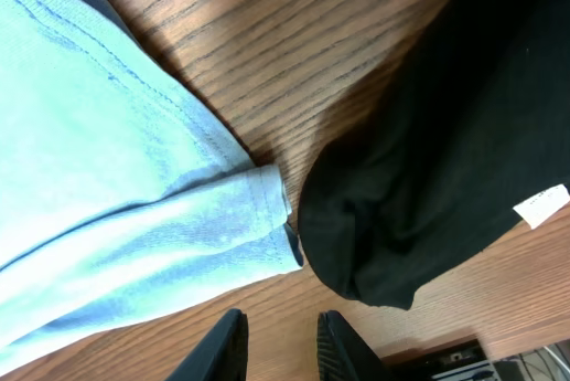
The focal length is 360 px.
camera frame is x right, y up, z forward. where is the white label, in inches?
(5.7, -0.2, 7.7)

